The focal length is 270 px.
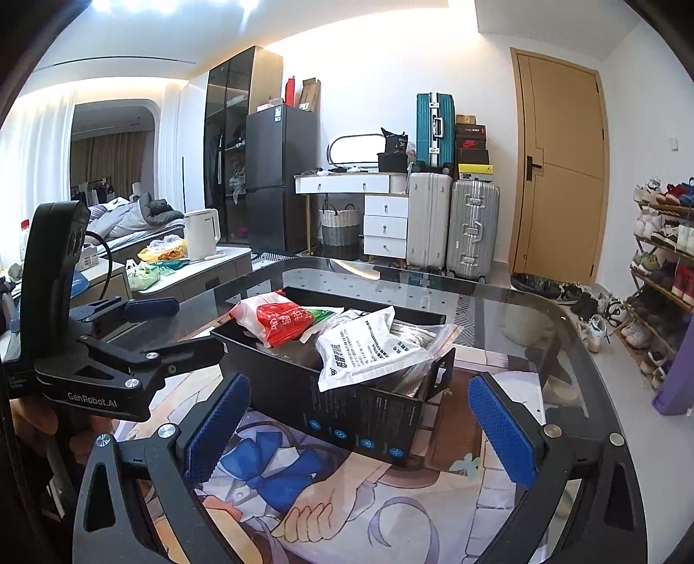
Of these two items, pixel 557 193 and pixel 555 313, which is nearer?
pixel 555 313

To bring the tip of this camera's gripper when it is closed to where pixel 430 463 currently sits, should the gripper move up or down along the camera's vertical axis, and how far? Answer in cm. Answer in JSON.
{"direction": "down", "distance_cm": 8.8}

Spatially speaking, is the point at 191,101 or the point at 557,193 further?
the point at 191,101

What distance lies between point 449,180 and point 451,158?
0.174 m

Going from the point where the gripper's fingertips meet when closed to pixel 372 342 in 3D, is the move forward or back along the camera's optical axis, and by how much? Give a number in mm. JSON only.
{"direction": "forward", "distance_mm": 46}

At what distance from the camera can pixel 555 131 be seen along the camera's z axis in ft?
4.772

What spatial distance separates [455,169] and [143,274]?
1.953m

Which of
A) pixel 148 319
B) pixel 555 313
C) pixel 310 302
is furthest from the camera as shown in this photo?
pixel 555 313

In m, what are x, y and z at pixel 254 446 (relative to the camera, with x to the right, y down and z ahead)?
(-0.085, 0.117, 0.178)

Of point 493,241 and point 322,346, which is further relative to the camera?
point 493,241

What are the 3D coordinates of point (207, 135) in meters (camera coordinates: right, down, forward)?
(-1.772, -1.909, 2.257)

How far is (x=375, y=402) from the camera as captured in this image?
0.153 meters

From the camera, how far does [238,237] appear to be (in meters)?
2.661

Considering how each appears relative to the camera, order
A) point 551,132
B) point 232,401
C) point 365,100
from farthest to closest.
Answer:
point 365,100 > point 551,132 > point 232,401

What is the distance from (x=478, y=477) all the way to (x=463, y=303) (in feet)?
1.153

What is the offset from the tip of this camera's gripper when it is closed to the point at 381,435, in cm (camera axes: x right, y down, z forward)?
(1.3, 5.4, 3.2)

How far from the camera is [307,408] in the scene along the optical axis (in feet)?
0.589

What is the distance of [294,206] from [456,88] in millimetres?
1831

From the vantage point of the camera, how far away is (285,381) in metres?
0.177

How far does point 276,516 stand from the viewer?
125 mm

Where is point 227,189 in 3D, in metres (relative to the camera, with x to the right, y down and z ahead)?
(-1.469, -1.218, 2.490)

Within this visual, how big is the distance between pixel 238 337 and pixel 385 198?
73.58 inches

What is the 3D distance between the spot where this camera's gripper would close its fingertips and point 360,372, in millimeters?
18

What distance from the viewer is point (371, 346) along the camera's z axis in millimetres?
171

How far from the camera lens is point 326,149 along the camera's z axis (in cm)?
228.4

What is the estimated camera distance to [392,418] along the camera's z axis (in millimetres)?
152

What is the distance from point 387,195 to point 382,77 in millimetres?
1257
